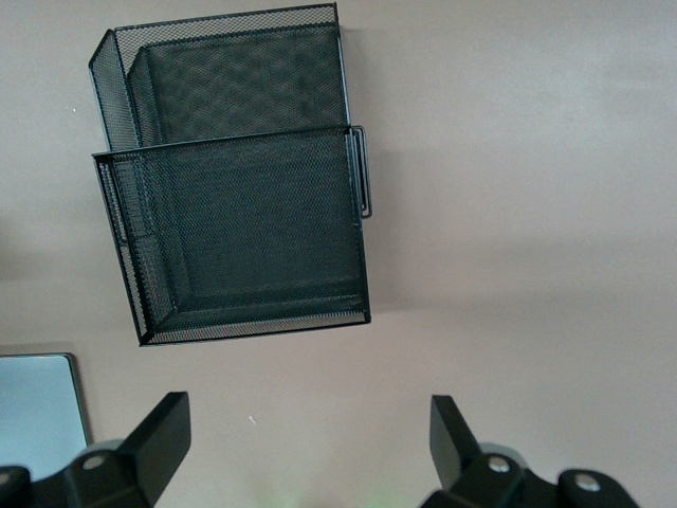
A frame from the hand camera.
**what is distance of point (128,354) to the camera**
I'd say 0.594 meters.

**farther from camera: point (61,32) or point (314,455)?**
That would be point (314,455).

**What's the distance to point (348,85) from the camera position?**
0.512 meters or so.

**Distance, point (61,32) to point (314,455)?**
Looks like 0.672 meters.

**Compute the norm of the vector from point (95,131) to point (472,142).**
They're about 0.487 meters apart.

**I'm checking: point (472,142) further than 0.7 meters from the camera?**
Nope.

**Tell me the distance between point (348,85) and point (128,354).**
approx 0.487 meters

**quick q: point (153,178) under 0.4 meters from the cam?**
Nope.

